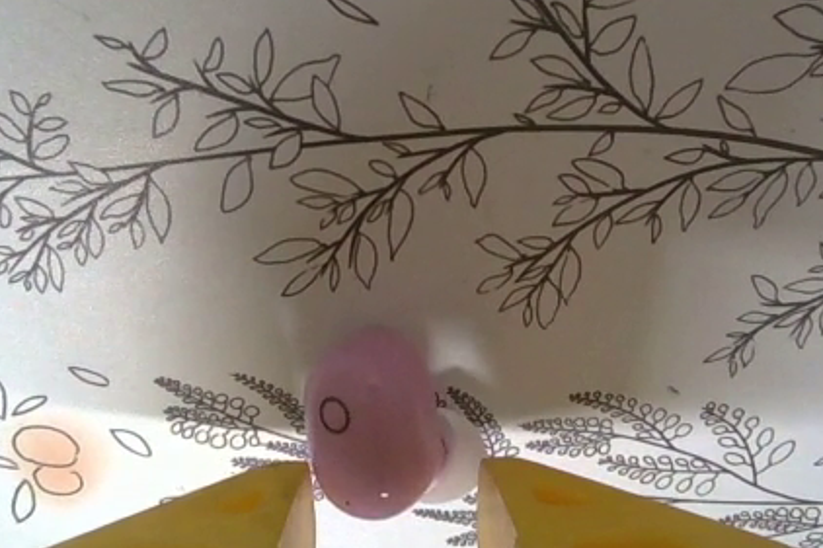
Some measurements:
How wide do my fingers need to spread to hold the pink earbud (mm)?
Answer:
16 millimeters.
How far from the camera would you say the pink earbud is (mm)?
Answer:
93 millimeters.
Give me the longest visible dimension of the pink earbud. Report lengths in mm.
Answer:
23 millimeters.
